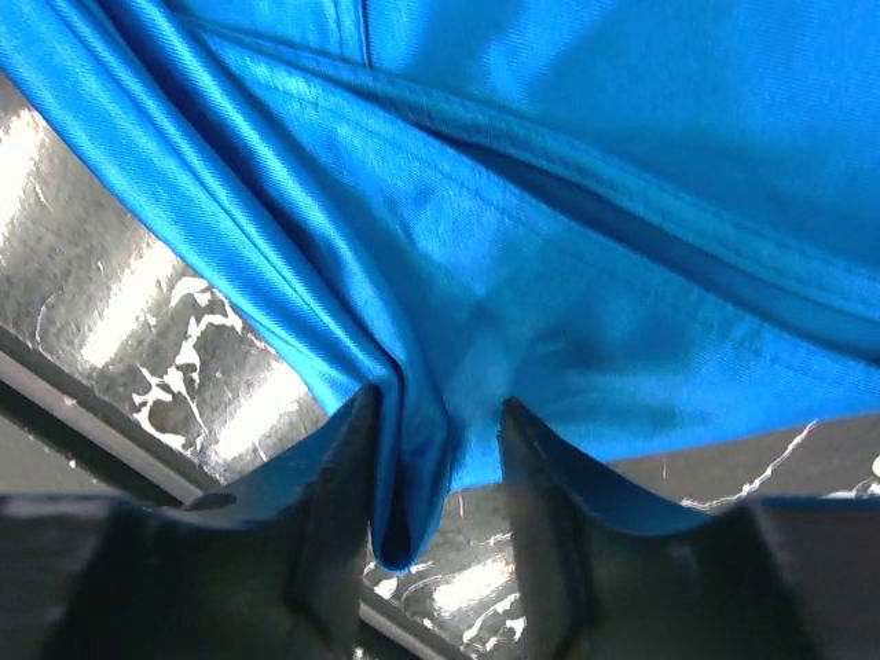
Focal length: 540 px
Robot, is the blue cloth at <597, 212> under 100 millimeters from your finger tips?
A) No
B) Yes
B
